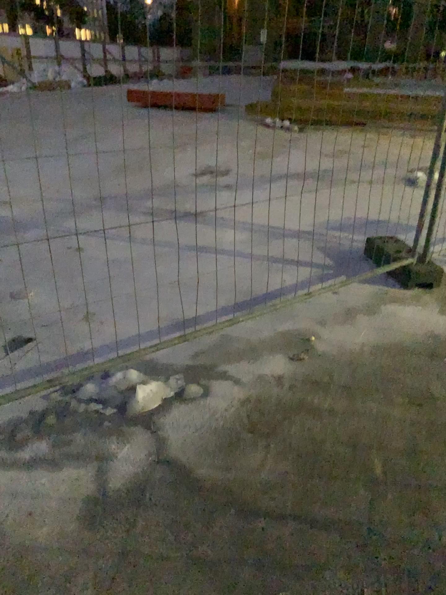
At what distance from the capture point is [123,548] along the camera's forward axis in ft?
4.90

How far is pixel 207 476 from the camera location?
1.75 metres

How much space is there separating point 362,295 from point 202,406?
4.61ft

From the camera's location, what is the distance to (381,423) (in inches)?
79.1

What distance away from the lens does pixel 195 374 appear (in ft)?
7.52

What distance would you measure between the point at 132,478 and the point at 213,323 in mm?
1126

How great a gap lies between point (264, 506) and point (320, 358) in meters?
0.94

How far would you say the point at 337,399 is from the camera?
214cm

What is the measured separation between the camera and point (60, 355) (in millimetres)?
2367

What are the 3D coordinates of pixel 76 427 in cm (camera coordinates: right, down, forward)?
(-58, 54, 196)

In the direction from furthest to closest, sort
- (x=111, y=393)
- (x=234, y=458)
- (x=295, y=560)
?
(x=111, y=393)
(x=234, y=458)
(x=295, y=560)

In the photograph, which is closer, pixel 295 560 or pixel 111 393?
pixel 295 560

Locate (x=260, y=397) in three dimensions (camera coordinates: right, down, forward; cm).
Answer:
(17, 46, 215)

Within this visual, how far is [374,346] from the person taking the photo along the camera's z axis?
8.30ft

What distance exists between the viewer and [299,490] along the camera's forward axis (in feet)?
5.57

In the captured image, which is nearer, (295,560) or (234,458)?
(295,560)

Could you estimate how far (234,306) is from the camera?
2.86 meters

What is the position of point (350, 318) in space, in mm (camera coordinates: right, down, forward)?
(724, 154, 2775)

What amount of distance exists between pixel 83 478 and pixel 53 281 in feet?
3.36

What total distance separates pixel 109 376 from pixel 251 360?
67 cm

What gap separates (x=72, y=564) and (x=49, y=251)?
4.89 feet

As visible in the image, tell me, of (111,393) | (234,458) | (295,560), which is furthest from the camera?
(111,393)
